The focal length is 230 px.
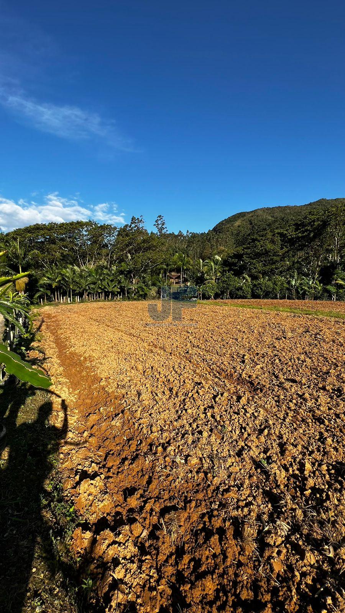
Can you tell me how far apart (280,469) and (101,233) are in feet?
89.6

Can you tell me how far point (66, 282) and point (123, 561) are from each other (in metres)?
24.0

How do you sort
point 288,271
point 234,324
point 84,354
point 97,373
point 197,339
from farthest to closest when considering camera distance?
point 288,271
point 234,324
point 197,339
point 84,354
point 97,373

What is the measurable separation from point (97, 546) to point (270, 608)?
1.48 m

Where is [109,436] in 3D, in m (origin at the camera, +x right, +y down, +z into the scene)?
(-0.97, 1.99, 3.61)

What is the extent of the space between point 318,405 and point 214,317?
8.43 m

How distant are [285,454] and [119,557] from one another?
7.34ft

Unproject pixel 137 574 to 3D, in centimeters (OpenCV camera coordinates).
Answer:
(-29, 225, 196)

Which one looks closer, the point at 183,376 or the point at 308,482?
the point at 308,482

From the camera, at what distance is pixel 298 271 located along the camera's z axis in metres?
25.2

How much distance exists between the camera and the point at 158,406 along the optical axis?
418 centimetres

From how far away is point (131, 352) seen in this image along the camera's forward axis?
694 centimetres

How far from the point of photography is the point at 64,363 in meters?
6.28

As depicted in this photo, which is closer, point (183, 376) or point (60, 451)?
point (60, 451)

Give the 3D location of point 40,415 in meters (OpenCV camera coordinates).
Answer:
(-2.22, 1.83, 3.94)

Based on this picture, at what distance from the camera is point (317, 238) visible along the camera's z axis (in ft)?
84.6

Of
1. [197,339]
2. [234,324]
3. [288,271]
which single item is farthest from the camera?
[288,271]

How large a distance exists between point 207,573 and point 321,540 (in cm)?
110

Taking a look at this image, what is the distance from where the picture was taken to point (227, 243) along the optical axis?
65312mm

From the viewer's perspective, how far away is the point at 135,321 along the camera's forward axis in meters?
12.0

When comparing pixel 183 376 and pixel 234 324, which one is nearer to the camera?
pixel 183 376

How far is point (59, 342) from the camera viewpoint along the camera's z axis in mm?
8273

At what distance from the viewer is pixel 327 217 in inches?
955
